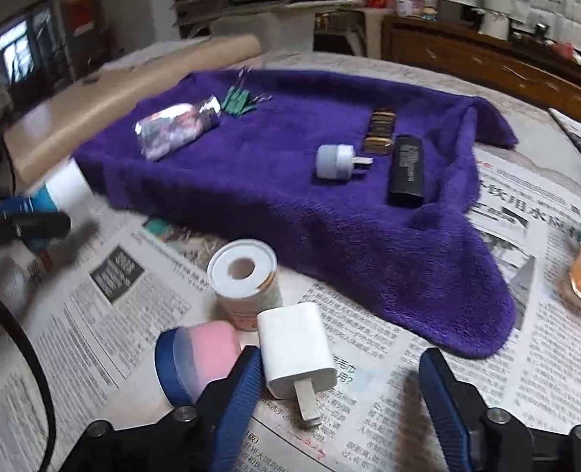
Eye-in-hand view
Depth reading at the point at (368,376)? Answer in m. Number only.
0.118
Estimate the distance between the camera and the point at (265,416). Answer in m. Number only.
0.111
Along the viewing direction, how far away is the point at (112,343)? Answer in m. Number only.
0.143
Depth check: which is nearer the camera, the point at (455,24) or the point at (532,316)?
point at (532,316)
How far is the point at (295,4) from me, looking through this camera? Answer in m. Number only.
1.078
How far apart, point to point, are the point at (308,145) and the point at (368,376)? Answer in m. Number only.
0.183
